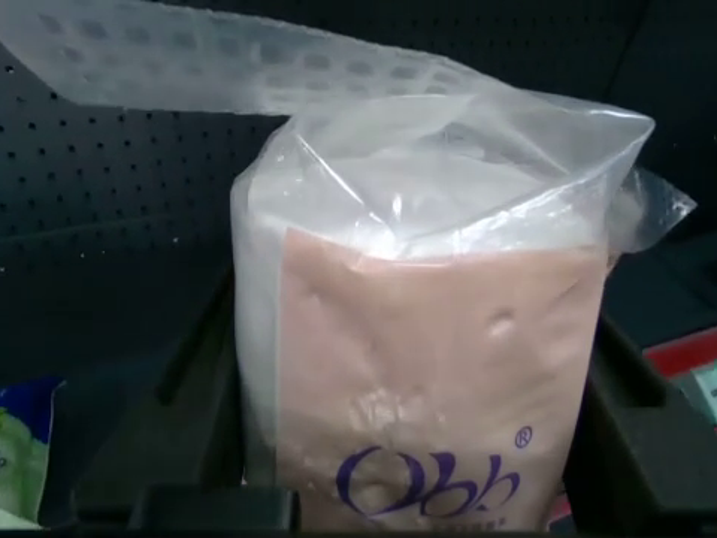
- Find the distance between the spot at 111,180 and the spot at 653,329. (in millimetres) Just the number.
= 624
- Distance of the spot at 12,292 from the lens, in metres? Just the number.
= 0.503
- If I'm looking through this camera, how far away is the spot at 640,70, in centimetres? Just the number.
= 63.9
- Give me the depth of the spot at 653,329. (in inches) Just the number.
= 22.0
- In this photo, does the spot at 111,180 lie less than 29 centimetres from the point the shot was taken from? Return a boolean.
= false
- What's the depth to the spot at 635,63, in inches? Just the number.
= 24.8
